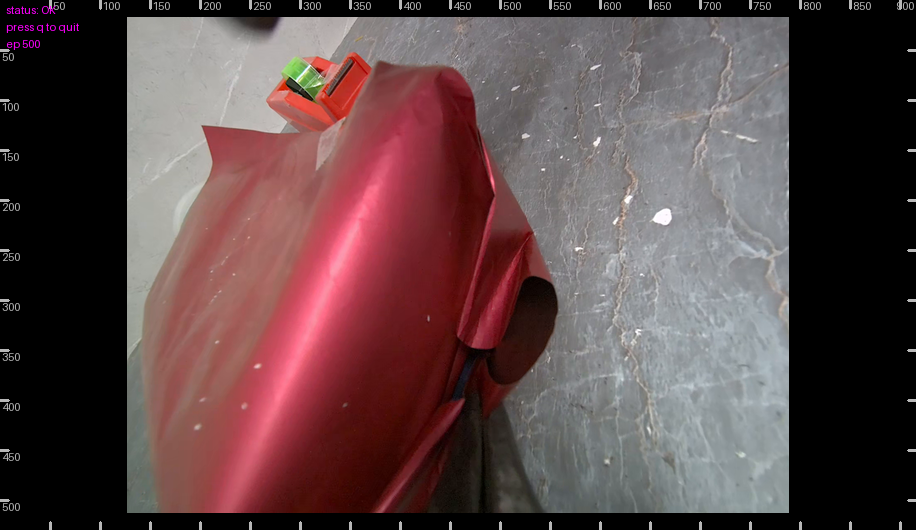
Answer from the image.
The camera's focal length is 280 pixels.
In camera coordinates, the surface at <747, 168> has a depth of ten centimetres.
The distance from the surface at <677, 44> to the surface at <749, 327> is fifteen centimetres.
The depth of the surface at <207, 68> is forty-three centimetres.
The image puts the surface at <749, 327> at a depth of nine centimetres.
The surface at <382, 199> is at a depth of seven centimetres.
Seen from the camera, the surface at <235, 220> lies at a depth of fifteen centimetres.
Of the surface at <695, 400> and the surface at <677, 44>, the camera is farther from the surface at <677, 44>.
